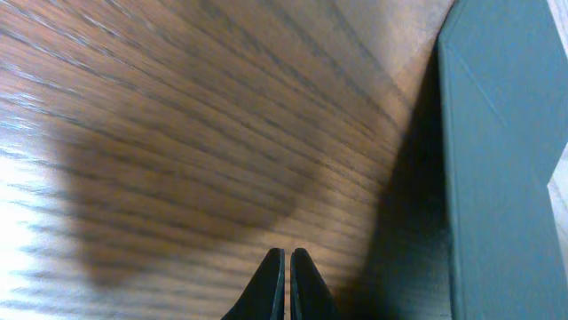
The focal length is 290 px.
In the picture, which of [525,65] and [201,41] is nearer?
[201,41]

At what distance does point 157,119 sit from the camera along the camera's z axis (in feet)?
0.275

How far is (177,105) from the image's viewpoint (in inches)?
3.38

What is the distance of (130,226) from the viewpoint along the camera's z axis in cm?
8.6

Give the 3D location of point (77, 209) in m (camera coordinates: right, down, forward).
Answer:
(-0.057, 0.013, 0.078)

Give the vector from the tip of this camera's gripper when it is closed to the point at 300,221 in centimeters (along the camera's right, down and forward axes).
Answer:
(0.7, -0.8, 2.5)

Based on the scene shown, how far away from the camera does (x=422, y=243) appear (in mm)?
172

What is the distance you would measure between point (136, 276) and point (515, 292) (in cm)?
16.0

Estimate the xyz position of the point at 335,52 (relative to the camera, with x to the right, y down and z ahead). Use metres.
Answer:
(0.019, -0.042, 0.111)

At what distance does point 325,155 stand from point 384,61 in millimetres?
49

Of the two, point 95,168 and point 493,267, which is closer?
point 95,168

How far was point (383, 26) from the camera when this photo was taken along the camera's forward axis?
4.75 inches

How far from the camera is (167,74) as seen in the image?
0.083 m

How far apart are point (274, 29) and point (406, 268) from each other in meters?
0.149

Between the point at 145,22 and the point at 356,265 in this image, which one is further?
the point at 356,265

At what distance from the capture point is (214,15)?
8.6 centimetres

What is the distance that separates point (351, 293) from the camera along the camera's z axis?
0.148 meters

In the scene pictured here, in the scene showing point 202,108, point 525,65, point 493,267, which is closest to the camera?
point 202,108

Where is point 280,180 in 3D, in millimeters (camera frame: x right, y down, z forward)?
(-2, 8, 110)

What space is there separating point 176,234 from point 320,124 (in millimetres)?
66

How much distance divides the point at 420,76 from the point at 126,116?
0.128 metres

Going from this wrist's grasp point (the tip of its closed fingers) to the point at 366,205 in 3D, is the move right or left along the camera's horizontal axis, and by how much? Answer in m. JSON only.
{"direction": "right", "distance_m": 0.039}

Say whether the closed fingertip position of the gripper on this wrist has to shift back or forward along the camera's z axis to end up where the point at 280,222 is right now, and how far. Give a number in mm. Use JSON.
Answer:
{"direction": "forward", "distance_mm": 19}

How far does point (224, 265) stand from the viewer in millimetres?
106

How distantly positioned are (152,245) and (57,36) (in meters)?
0.062

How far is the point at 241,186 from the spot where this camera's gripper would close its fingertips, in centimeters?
3.0

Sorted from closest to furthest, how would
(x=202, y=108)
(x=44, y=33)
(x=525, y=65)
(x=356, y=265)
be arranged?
(x=44, y=33) → (x=202, y=108) → (x=356, y=265) → (x=525, y=65)
